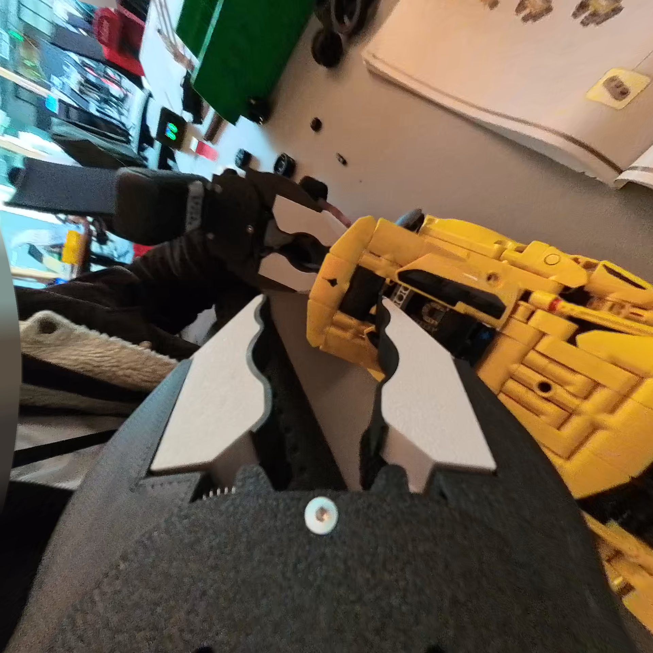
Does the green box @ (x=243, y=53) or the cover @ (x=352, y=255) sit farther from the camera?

the green box

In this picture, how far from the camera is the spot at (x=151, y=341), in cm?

about 38.5 centimetres

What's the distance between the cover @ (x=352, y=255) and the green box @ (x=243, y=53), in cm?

about 41.4 centimetres

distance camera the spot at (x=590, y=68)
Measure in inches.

about 6.1 inches

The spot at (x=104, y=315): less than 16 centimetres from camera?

no

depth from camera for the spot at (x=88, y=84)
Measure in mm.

about 4060 millimetres

